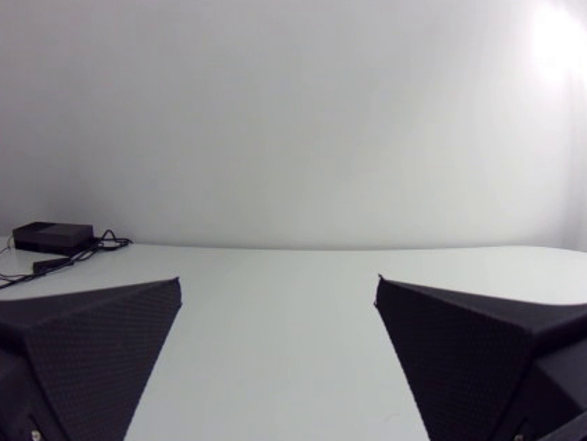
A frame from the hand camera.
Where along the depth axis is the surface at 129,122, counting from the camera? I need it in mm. 712 millimetres
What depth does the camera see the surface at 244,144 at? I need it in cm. 74.4 centimetres
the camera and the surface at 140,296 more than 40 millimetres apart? Yes
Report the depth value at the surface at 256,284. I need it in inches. 23.1 inches
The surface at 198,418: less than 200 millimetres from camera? No
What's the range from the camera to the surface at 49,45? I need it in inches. 24.6 inches
